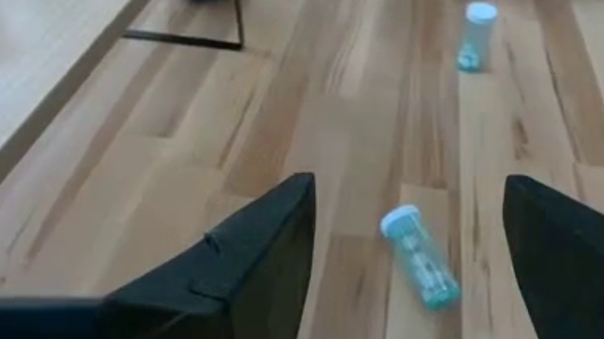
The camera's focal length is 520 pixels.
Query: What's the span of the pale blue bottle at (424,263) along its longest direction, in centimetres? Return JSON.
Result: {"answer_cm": 6.6}
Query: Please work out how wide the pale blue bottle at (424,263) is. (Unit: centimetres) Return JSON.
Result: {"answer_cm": 2.4}
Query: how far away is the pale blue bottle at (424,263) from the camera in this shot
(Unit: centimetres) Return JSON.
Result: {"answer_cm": 32.2}
